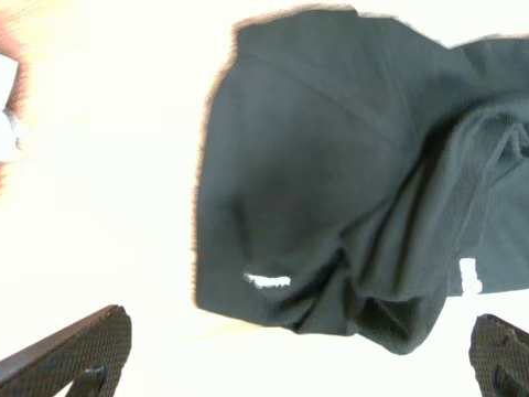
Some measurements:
### fingers to the dark fabric located at (408, 154) how far
~17.6 centimetres

